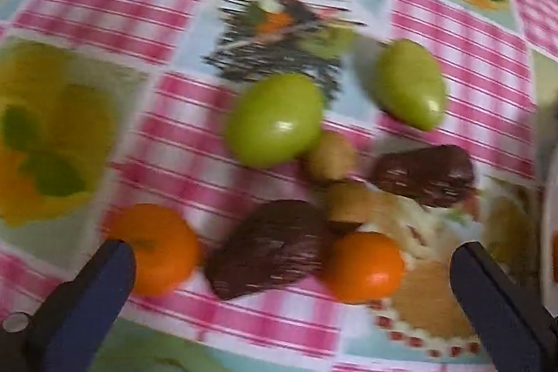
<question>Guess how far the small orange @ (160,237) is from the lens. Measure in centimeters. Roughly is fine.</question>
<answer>14 centimeters</answer>
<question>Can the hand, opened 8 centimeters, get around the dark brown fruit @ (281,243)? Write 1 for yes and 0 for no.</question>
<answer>1</answer>
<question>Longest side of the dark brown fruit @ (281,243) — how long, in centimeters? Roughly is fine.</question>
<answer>5 centimeters</answer>
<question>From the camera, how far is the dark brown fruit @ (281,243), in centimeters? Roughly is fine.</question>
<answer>15 centimeters</answer>
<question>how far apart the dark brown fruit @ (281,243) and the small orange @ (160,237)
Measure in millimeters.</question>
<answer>48 millimeters</answer>
